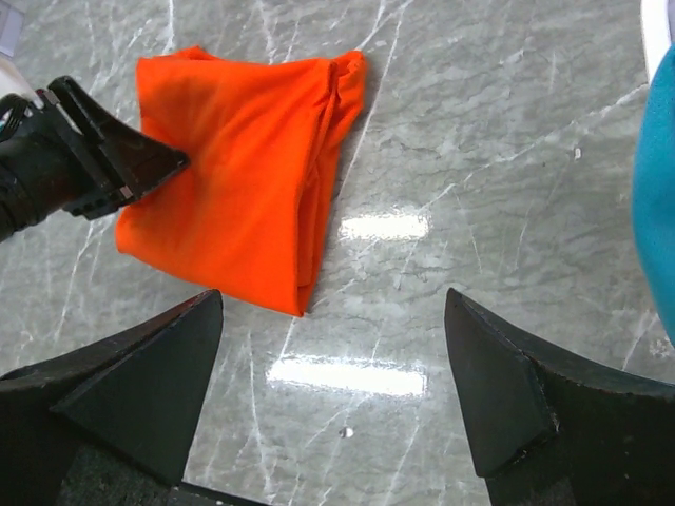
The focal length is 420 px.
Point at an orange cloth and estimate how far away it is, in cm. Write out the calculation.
Pixel: (235, 226)
Opposite edges: (223, 291), (253, 64)
Span in pixels = √((253 - 223)² + (291 - 64)²) = 229 px
Actual span ≈ 19.2 cm
Distance from the camera = focal length · actual span / span in pixels = 420 · 19.2 / 229 = 35.2 cm
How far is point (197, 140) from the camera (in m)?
0.376
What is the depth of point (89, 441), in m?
0.074
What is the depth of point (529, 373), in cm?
7.9
